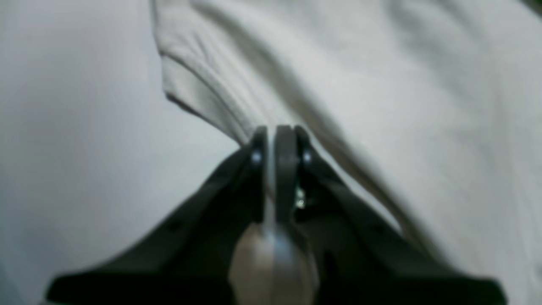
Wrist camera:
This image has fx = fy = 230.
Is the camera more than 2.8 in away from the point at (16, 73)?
Yes
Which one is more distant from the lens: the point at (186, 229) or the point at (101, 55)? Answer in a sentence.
The point at (101, 55) is the more distant one.
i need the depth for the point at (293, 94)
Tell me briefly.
5.3 in, roughly.
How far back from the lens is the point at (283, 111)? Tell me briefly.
5.2 in from the camera.
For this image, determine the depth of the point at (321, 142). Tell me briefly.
Around 5.3 in.
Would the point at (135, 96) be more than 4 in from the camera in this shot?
Yes
